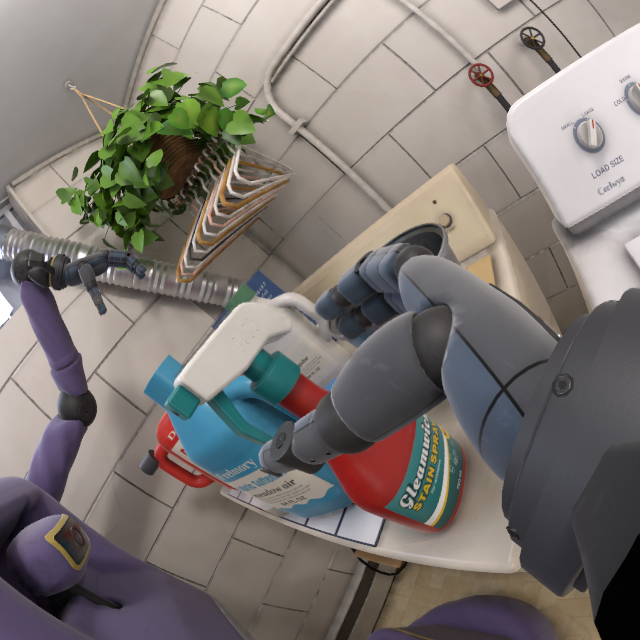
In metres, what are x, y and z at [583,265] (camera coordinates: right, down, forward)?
(0.364, -0.075, 0.284)

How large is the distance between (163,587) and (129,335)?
2.372 feet

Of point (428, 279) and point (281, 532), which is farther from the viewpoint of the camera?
point (281, 532)

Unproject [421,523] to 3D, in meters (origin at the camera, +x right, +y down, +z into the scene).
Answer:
(0.087, 0.175, 0.199)

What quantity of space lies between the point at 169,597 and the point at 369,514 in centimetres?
30.4

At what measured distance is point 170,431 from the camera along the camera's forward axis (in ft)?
1.59

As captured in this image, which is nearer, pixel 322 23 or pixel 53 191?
pixel 322 23

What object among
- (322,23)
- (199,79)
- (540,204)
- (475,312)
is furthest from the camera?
(199,79)

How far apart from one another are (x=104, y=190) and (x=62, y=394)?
50.3 cm

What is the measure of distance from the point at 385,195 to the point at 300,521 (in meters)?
0.92

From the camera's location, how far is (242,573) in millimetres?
665

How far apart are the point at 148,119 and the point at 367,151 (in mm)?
637

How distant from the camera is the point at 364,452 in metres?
0.19

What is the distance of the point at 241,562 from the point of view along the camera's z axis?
683 mm

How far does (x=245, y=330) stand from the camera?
182mm

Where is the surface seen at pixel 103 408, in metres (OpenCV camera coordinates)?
(-0.618, 0.252, 0.650)

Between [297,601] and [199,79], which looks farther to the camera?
[199,79]

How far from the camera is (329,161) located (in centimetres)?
87.3

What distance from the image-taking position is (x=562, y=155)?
252mm

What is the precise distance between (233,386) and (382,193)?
0.83 meters

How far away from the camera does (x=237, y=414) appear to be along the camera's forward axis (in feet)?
0.53

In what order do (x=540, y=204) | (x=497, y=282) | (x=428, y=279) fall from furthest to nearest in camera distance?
(x=540, y=204), (x=497, y=282), (x=428, y=279)

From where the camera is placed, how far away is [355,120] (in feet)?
2.44
